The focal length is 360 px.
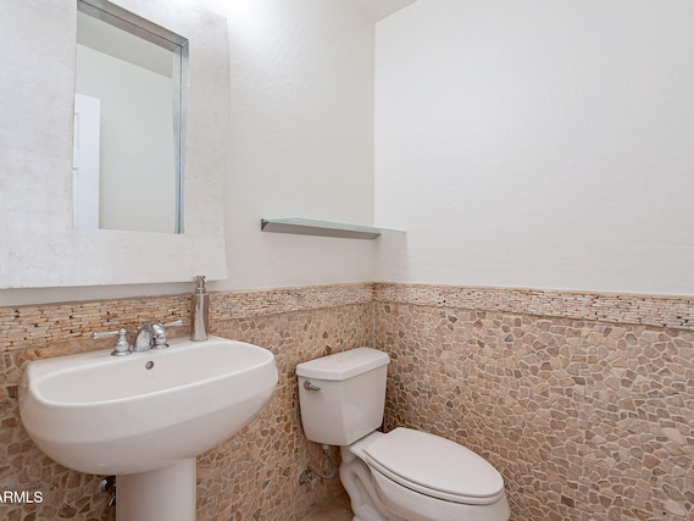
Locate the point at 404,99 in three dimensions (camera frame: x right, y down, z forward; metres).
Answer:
(0.30, -0.84, 1.90)

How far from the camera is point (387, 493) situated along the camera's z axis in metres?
1.28

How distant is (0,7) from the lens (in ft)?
2.85

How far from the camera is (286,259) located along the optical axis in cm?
155

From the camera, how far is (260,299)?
1437 millimetres

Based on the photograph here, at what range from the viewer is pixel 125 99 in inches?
44.2

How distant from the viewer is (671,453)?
119cm

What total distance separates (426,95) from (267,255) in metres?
1.12

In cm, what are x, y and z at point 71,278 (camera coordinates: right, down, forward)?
(-73, 5, 96)

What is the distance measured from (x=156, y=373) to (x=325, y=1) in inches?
69.7

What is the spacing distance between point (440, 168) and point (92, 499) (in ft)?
5.83

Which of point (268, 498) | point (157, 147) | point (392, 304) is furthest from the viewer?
point (392, 304)

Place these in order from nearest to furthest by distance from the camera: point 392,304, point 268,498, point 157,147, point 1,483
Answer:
point 1,483 → point 157,147 → point 268,498 → point 392,304

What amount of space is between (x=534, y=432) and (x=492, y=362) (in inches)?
11.6

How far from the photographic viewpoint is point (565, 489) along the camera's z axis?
137 cm

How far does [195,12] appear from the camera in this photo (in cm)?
122

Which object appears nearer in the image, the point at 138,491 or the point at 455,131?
the point at 138,491

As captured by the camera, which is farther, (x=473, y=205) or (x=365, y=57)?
(x=365, y=57)

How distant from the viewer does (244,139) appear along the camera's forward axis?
4.63 ft

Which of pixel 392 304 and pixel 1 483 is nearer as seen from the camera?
pixel 1 483

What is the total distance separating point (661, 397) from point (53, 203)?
6.30 feet

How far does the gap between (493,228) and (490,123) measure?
18.2 inches

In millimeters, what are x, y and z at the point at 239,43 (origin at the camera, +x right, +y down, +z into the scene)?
(-411, -831, 1392)
